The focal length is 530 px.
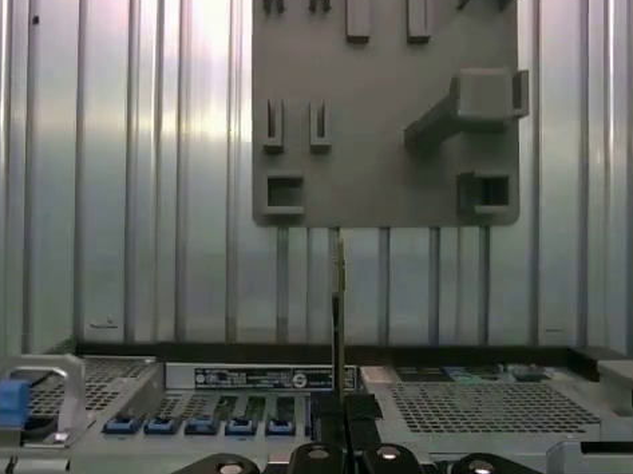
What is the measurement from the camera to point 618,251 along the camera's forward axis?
1.392 feet

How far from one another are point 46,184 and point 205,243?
0.133m

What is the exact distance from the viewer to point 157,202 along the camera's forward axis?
1.354ft

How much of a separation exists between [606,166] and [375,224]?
0.632ft

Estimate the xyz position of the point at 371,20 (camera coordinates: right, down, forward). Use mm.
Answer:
(43, -168, 405)

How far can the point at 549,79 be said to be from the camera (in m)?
0.420

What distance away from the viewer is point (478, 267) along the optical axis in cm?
42.1

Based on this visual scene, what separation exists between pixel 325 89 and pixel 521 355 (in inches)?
9.88

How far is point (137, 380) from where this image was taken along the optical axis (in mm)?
353

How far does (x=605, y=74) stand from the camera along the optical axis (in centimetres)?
42.1

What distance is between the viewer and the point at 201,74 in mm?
410

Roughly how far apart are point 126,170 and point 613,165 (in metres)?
0.387

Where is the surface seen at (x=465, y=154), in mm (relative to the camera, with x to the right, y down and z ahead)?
(115, -64, 411)

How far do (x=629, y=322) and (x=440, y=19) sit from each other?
0.926ft

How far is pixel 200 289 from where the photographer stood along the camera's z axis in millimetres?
415

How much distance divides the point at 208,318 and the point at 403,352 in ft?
0.498

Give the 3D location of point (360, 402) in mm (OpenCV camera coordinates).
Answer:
(13, 48, 156)

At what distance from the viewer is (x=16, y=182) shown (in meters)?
0.407
